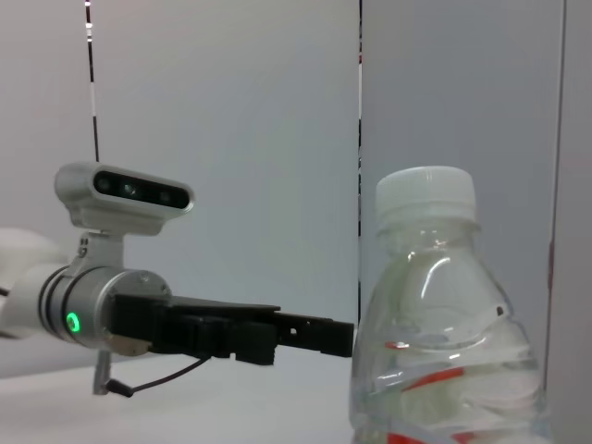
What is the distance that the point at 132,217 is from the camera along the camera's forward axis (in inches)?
16.29

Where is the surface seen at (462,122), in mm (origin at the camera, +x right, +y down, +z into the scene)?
(193, -122, 678)

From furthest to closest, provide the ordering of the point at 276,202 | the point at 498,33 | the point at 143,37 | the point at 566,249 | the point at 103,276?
the point at 276,202
the point at 143,37
the point at 498,33
the point at 566,249
the point at 103,276

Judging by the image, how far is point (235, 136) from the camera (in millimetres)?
842

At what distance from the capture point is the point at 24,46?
72.1cm

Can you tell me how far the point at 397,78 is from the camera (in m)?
0.806

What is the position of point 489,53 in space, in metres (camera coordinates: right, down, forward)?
(0.209, -0.191, 0.631)

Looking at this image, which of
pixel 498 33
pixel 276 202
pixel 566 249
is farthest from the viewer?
pixel 276 202

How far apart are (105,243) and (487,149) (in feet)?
1.424

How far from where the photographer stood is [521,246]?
23.73 inches

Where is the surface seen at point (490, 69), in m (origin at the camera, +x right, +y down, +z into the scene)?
(0.210, -0.172, 0.631)

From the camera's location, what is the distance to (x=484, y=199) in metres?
0.652

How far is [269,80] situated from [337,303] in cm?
38.1

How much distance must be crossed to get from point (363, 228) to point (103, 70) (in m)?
0.458

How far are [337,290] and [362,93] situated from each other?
326 mm

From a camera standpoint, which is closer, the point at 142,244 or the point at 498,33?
the point at 498,33

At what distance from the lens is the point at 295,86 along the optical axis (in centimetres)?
86.3

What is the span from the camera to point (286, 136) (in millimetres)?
869

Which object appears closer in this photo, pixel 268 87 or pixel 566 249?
pixel 566 249

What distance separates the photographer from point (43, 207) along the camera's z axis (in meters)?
0.756

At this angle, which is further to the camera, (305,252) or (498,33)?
(305,252)

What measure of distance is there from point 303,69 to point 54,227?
1.402 feet

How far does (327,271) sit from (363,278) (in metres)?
0.063
